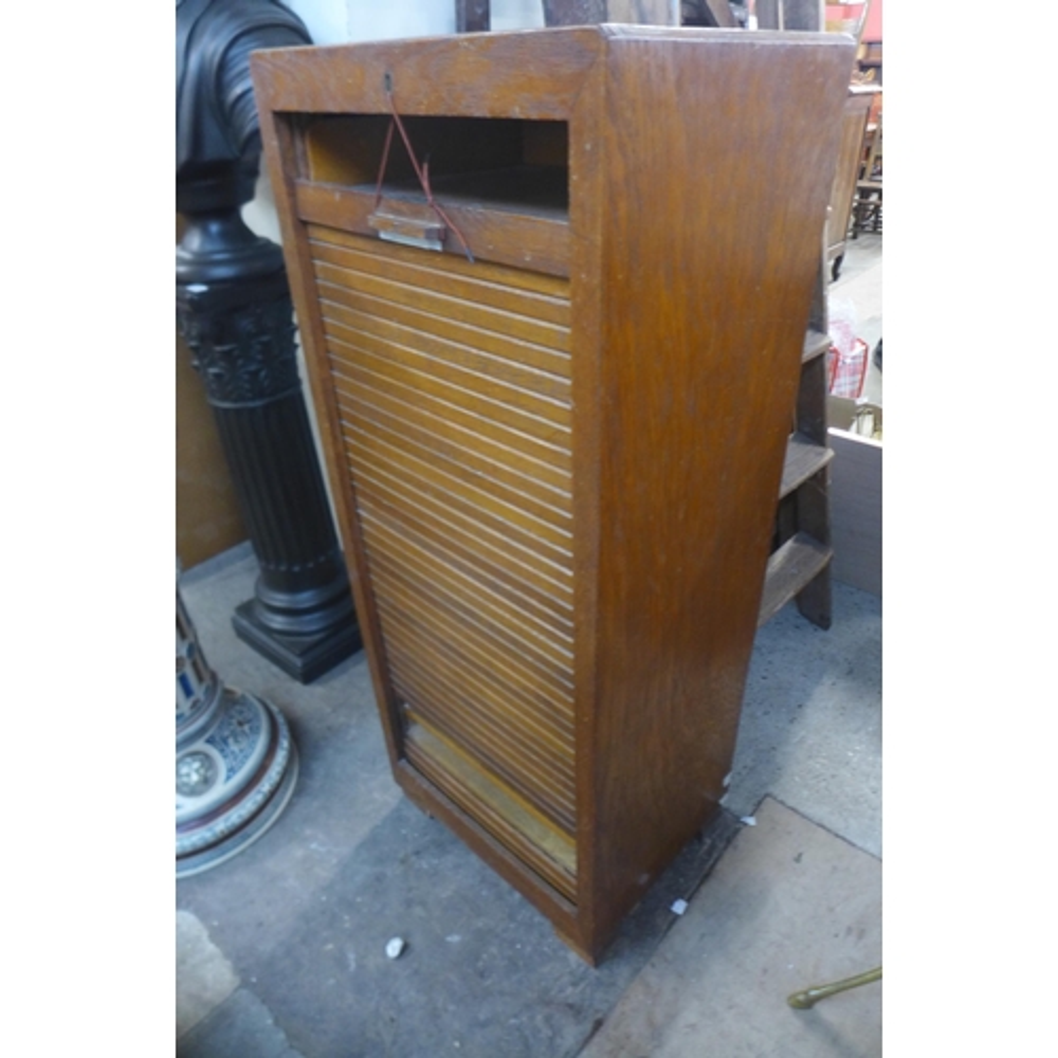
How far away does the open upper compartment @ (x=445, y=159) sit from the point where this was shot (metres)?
Around 1.48m
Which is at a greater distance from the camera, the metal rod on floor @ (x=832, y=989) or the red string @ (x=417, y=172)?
The metal rod on floor
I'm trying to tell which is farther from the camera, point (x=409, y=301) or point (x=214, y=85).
Point (x=214, y=85)
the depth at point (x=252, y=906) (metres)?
Around 1.88m
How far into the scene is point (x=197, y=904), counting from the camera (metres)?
Around 1.90m
